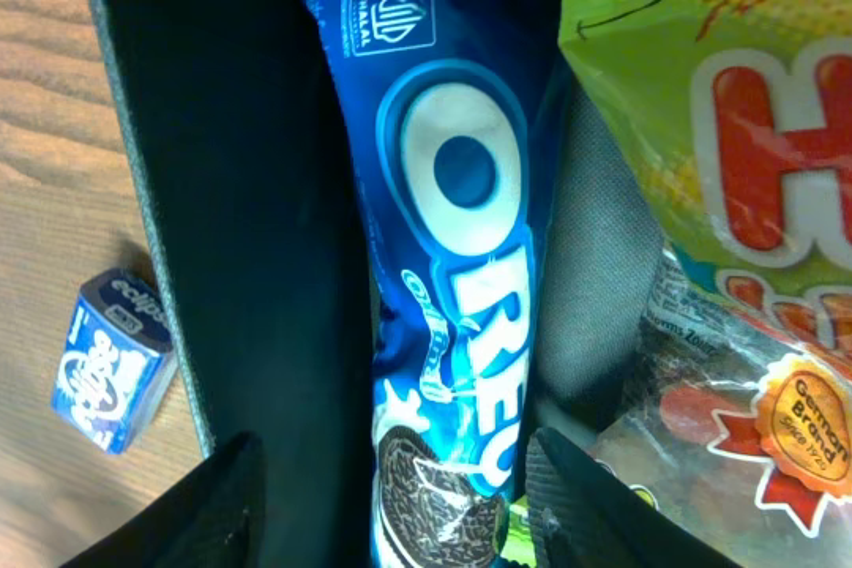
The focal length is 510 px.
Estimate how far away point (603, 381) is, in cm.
11.7
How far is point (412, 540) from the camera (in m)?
0.114
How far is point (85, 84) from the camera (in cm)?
16.4
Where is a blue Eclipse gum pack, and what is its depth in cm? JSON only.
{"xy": [119, 362], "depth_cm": 18.2}
